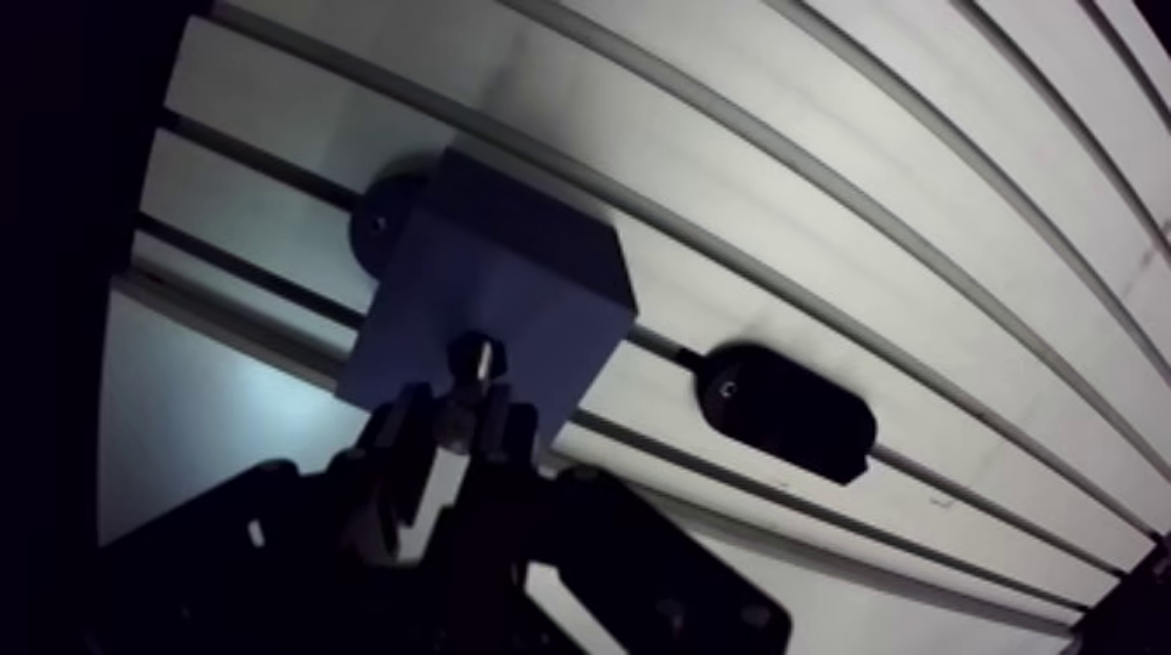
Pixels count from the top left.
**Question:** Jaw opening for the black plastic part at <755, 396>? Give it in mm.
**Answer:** 43 millimetres

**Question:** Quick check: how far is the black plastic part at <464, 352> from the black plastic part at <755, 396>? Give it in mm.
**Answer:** 150 millimetres

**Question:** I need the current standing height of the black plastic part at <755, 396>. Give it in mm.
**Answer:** 30 millimetres

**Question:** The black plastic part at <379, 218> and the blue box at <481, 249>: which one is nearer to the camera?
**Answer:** The blue box

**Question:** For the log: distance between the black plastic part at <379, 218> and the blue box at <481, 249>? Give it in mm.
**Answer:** 76 millimetres

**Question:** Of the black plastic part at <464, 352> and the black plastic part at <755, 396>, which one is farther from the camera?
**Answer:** The black plastic part at <755, 396>

